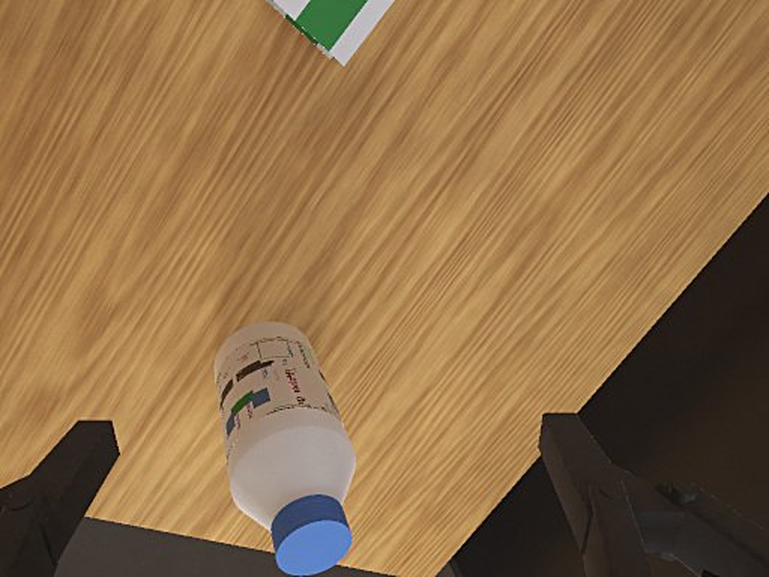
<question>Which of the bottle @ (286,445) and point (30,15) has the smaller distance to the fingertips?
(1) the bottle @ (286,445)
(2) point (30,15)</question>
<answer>1</answer>
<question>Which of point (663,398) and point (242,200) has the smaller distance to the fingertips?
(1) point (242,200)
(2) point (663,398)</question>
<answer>1</answer>
